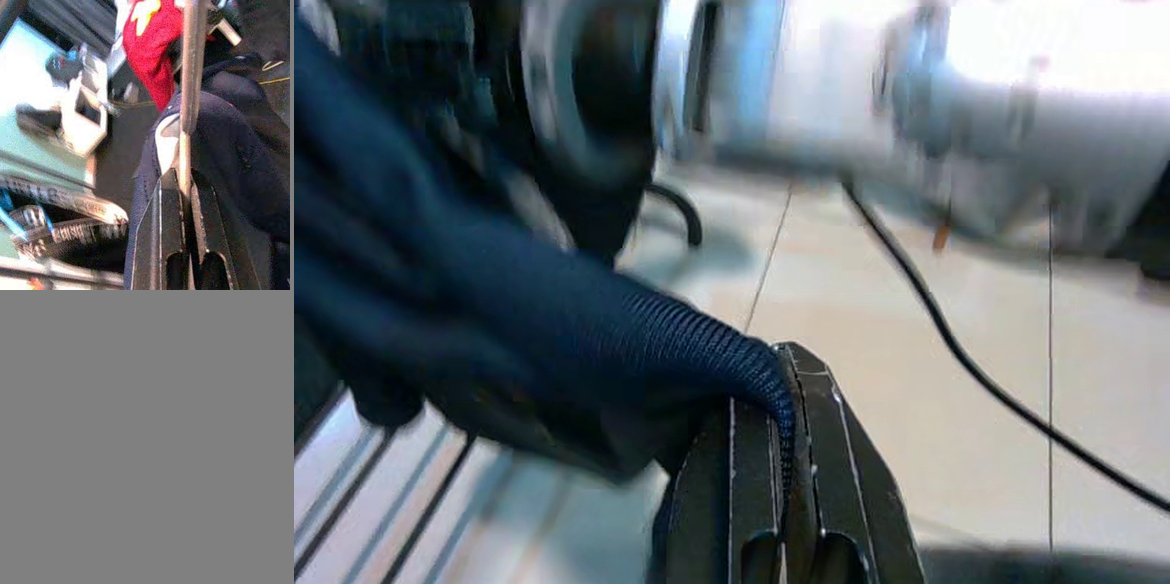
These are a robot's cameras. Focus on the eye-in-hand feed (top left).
Query: depth of the point at (185,129)
Result: Approx. 3.6 inches
Query: Say the depth of the point at (236,251).
Result: Approx. 2.5 inches
Query: Report the depth value at the point at (172,203).
Result: Approx. 3.0 inches
Query: Need depth of the point at (162,186) from the camera.
Result: Approx. 3.2 inches
Query: Is the point at (245,265) or the point at (189,204) the nearer one?
Result: The point at (245,265)
Query: Let me know the depth of the point at (175,265).
Result: Approx. 2.5 inches
